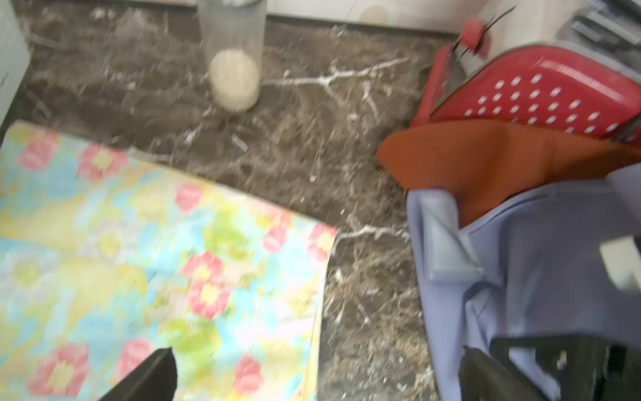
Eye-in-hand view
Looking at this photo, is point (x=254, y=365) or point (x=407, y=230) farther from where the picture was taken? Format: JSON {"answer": "point (x=407, y=230)"}
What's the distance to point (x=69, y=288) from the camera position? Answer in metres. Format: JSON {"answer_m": 0.277}
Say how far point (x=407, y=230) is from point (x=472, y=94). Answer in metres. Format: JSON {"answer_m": 0.174}
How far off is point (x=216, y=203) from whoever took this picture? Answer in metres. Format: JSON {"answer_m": 0.336}
